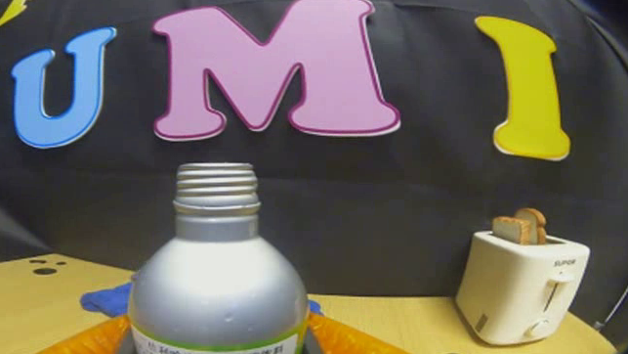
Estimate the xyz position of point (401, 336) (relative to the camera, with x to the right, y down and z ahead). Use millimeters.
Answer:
(138, 235, 363)

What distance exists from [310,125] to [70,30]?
507 mm

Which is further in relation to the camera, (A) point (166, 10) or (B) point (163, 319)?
(A) point (166, 10)

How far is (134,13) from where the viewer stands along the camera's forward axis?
1.414 ft

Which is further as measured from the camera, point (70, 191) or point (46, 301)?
point (70, 191)

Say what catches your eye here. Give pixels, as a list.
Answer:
- white toaster (519,284)

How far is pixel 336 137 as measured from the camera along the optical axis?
1.463ft

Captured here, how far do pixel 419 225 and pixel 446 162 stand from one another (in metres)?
0.114

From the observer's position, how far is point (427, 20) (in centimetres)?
41.5

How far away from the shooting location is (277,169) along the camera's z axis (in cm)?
45.7

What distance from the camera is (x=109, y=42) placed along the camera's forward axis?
0.431 metres

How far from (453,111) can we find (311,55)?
0.756 ft

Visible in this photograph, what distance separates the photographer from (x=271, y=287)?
88 mm

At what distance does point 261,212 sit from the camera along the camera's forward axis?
47.3 centimetres

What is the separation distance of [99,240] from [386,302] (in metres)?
0.558

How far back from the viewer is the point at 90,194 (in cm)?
46.6

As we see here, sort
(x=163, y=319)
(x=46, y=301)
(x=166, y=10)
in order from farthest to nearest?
(x=166, y=10) → (x=46, y=301) → (x=163, y=319)

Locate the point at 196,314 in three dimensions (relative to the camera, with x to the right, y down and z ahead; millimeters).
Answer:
(-30, 43, 73)
